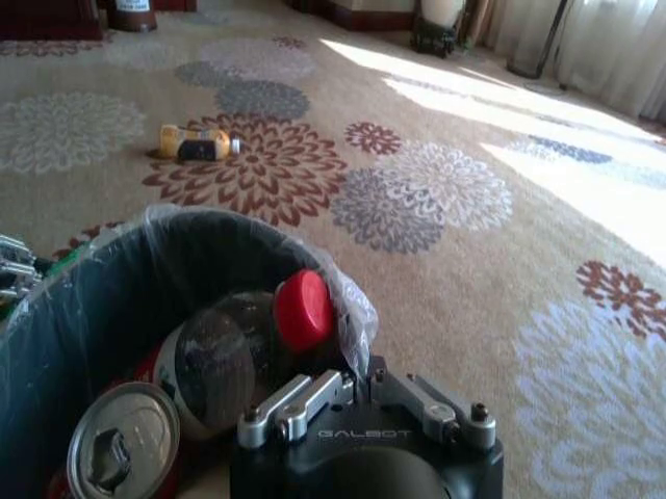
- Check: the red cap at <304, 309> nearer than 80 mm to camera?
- no
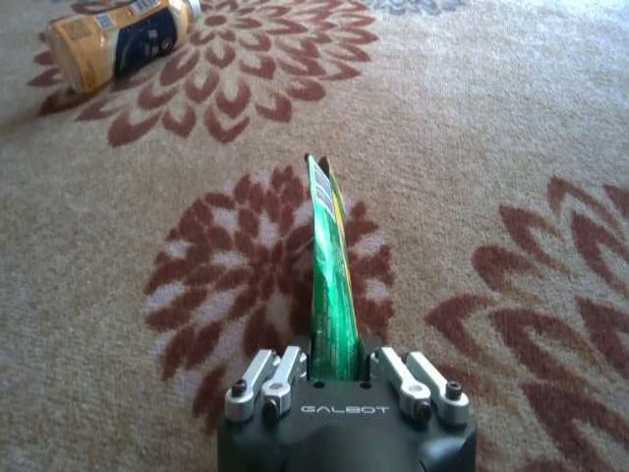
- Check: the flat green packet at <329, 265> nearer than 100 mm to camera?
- no
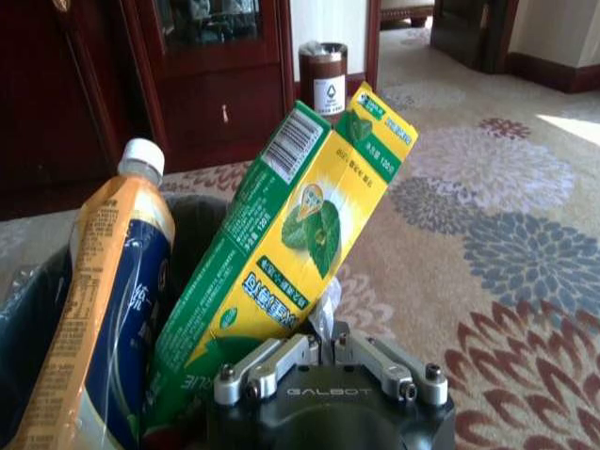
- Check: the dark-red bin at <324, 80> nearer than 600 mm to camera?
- no
